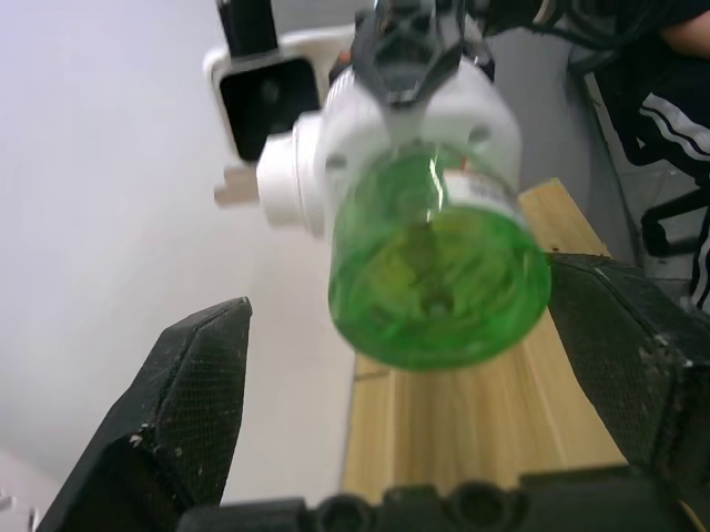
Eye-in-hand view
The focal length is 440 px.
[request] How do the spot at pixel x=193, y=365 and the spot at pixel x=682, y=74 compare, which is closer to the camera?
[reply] The spot at pixel x=193, y=365
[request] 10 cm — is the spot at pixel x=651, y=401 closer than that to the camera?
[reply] Yes
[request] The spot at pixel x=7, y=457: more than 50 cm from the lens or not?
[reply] No
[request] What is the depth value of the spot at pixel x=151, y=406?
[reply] 6.4 cm
